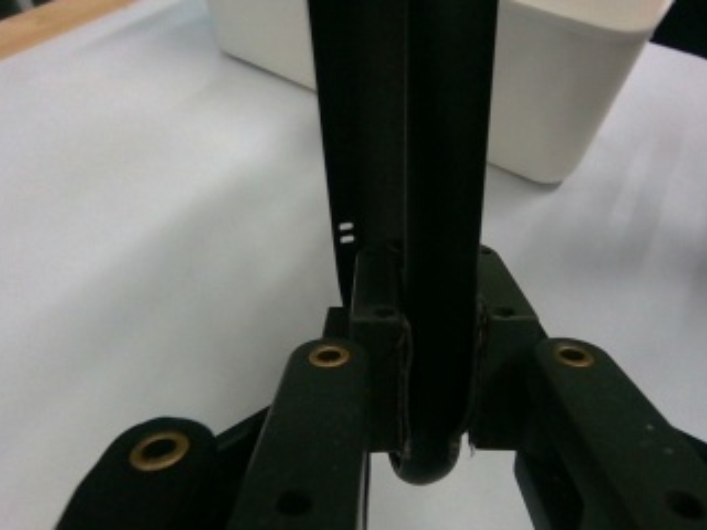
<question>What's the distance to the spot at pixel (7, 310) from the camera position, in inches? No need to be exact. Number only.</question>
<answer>8</answer>
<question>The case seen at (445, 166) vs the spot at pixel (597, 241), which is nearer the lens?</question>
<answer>case seen at (445, 166)</answer>
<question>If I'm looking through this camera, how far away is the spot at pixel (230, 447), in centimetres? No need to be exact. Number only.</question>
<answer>7</answer>
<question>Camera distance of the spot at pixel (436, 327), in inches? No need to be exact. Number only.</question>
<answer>3</answer>
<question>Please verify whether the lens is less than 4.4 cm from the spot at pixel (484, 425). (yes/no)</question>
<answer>no</answer>
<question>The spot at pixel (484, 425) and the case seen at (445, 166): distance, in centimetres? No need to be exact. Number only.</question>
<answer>4</answer>
